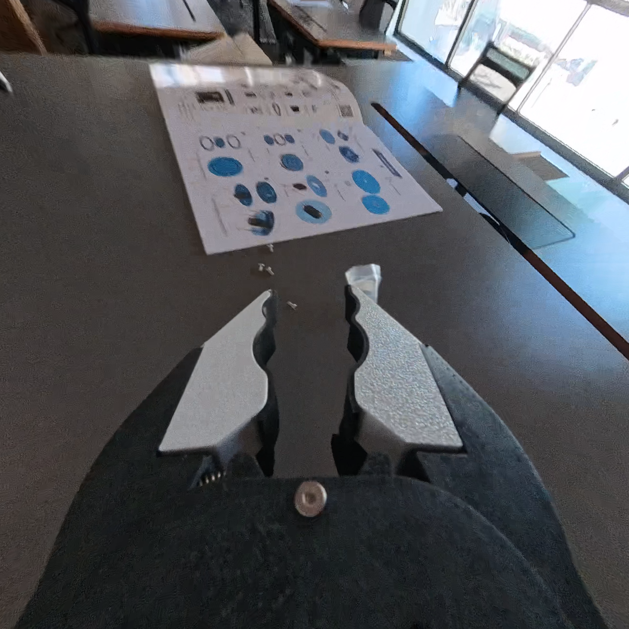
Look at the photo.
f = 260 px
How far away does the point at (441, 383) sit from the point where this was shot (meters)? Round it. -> 0.08 metres
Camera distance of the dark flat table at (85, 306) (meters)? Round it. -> 0.20 metres
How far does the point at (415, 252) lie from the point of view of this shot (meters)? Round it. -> 0.28 metres
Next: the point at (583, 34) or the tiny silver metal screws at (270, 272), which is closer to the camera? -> the tiny silver metal screws at (270, 272)
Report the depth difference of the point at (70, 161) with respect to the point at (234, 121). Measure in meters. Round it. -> -0.08 metres
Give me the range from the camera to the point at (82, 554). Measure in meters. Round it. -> 0.05 metres
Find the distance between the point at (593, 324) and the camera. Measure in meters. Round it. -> 0.28 metres
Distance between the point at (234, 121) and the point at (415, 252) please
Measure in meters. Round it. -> 0.30 metres
